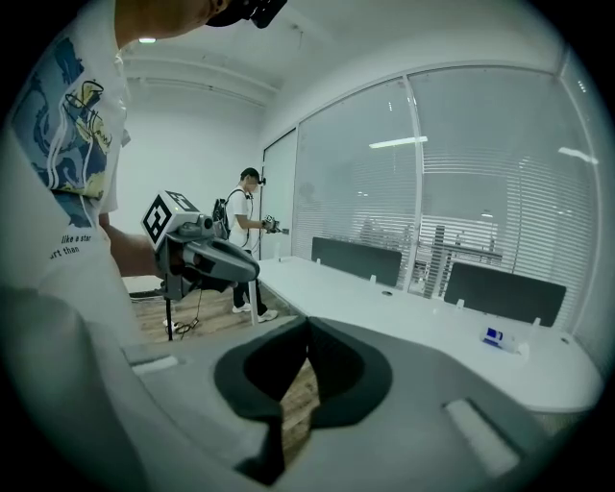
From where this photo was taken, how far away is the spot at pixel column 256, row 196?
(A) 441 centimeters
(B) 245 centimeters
B
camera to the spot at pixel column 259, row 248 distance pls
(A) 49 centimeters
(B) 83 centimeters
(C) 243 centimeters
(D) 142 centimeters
C
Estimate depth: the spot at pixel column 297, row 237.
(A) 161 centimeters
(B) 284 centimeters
A
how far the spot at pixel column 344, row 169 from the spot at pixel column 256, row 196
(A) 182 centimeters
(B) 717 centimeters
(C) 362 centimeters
A
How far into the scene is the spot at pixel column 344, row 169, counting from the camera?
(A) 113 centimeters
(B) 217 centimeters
A
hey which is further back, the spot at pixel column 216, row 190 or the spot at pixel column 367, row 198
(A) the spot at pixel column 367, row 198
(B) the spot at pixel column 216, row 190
B
